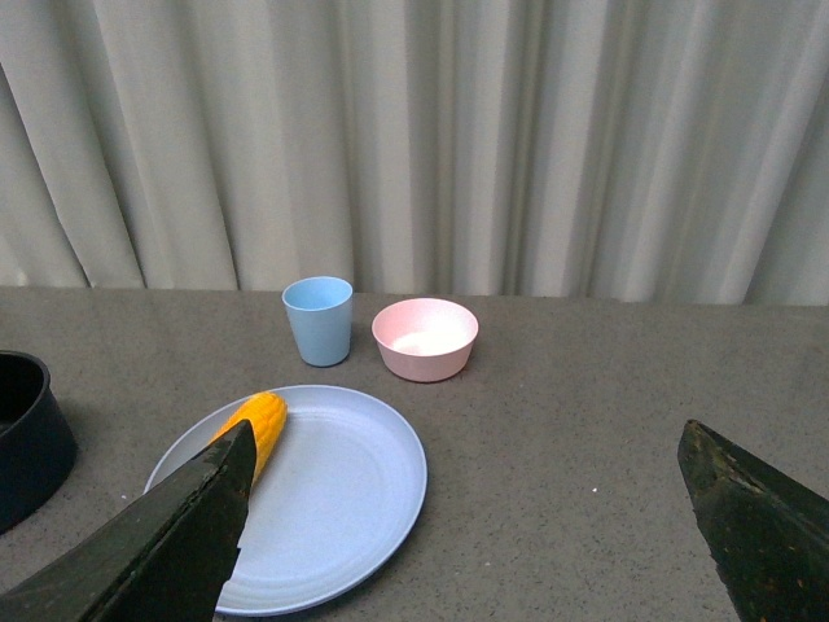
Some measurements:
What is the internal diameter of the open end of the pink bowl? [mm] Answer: 120 millimeters
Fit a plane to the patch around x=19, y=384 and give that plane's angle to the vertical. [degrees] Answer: 6°
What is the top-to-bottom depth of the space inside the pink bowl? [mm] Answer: 39 millimeters
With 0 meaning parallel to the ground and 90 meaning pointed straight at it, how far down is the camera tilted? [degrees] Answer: 29°
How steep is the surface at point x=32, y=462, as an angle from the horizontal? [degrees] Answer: 85°
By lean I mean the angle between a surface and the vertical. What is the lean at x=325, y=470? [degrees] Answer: 89°
